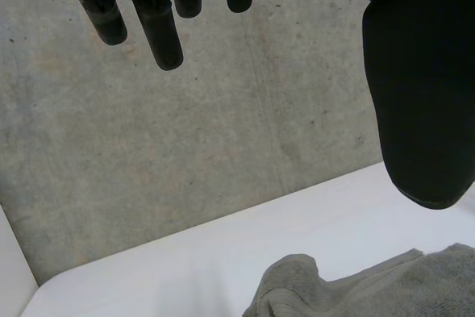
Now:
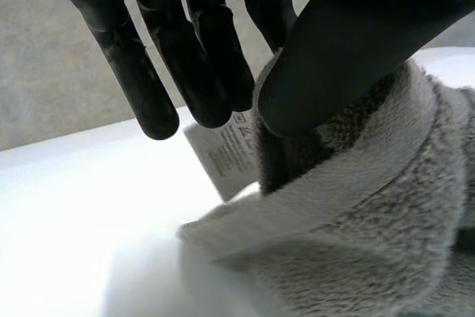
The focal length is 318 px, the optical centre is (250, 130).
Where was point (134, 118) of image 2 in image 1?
[195, 225]
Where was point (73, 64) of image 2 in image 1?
[139, 181]
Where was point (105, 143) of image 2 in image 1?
[173, 265]
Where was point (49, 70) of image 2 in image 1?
[118, 188]
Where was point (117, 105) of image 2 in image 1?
[178, 215]
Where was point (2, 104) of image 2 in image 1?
[77, 223]
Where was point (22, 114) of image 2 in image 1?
[94, 231]
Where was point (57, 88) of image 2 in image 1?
[125, 204]
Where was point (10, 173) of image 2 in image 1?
[87, 306]
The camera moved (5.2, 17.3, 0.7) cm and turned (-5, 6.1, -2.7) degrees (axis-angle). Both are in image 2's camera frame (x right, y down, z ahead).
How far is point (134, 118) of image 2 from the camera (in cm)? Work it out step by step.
Same point in image 1: (195, 225)
Lens distortion: small
Corrected for the turn = (195, 225) rotated by (5, -6.1, 2.7) degrees = (157, 194)
Parallax in y = 194 − 118 = 76 px
Pixels from centre = 194 − 130 = 64 px
Depth = (focal length × move down − pixels from centre × move ahead) ÷ parallax = (318 × 17.3 − 64 × 0.7) ÷ 76 = (5501.4 − 44.8) ÷ 76 = 5456.6 ÷ 76 = 71.8 cm
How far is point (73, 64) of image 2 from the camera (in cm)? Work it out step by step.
Same point in image 1: (139, 181)
Lens distortion: small
Corrected for the turn = (139, 181) rotated by (5, -6.1, 2.7) degrees = (99, 148)
Parallax in y = 148 − 64 = 84 px
Pixels from centre = 148 − 130 = 18 px
Depth = (focal length × move down − pixels from centre × move ahead) ÷ parallax = (318 × 17.3 − 18 × 0.7) ÷ 84 = (5501.4 − 12.6) ÷ 84 = 5488.8 ÷ 84 = 65.3 cm
